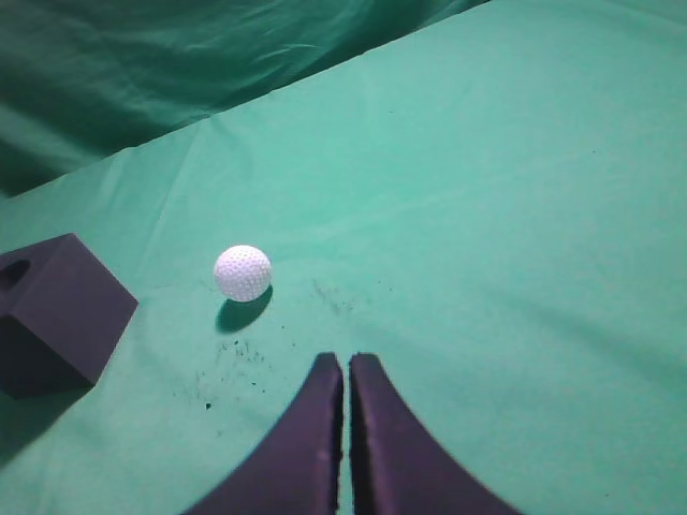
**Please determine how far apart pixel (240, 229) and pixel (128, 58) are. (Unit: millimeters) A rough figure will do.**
I get 359 mm.

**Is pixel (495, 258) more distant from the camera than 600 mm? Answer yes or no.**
No

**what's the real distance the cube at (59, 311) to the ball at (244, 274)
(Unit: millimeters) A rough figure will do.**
About 131 mm apart.

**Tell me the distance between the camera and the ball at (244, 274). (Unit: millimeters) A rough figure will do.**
About 350 mm.

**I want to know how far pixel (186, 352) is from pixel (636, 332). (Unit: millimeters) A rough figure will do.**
Close to 271 mm.

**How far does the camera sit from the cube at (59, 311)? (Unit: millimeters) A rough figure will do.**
It's 362 mm away.

